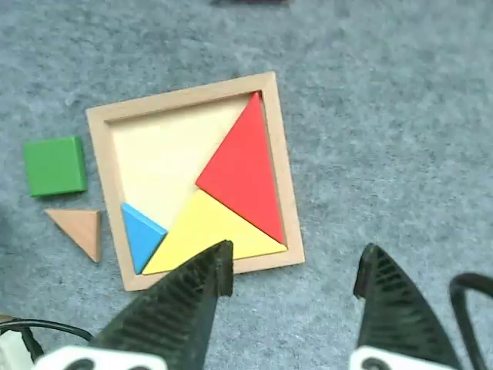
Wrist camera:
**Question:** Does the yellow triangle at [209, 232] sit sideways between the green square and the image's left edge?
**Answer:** no

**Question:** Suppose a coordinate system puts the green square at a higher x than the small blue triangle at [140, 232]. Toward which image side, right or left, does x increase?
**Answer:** left

